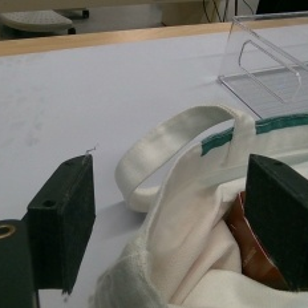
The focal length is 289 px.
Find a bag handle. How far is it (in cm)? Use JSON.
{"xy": [158, 145], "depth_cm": 17.6}
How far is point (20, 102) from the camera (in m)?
0.31
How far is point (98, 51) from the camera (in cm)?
40.6
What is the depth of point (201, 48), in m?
0.44
